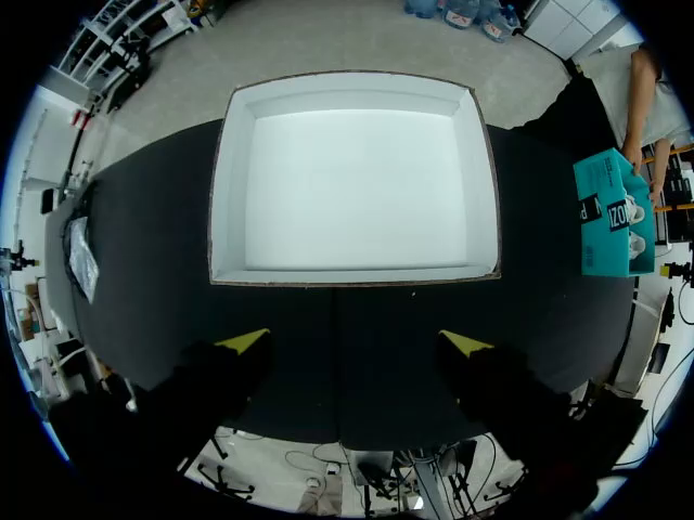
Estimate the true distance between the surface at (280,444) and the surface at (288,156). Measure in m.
About 0.591 m

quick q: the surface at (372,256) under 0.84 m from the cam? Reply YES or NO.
YES

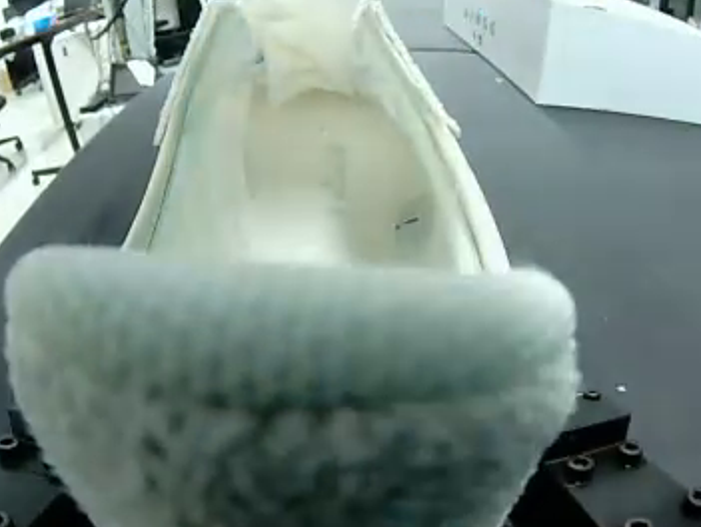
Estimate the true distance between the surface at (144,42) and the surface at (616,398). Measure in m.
About 2.193 m

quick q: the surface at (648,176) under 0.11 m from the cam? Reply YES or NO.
NO

